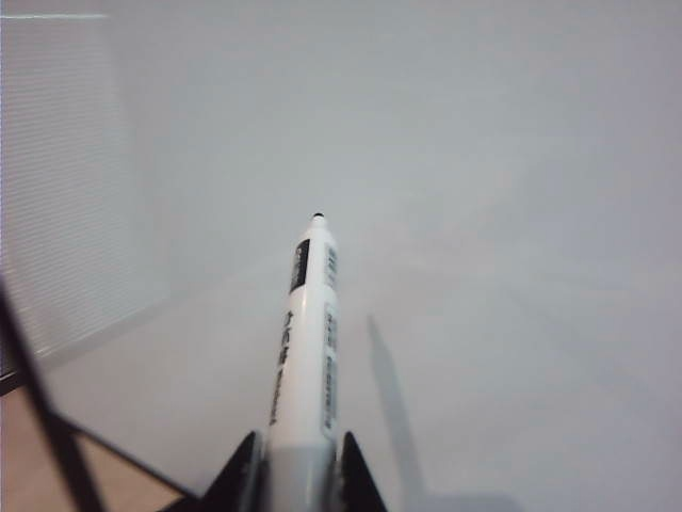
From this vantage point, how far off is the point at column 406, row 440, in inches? around 13.2 in
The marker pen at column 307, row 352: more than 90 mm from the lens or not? yes
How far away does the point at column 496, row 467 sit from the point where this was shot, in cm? around 29.8 cm
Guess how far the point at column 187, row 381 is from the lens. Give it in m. around 0.512 m
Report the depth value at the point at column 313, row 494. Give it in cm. around 8.3 cm
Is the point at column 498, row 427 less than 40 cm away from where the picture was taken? yes
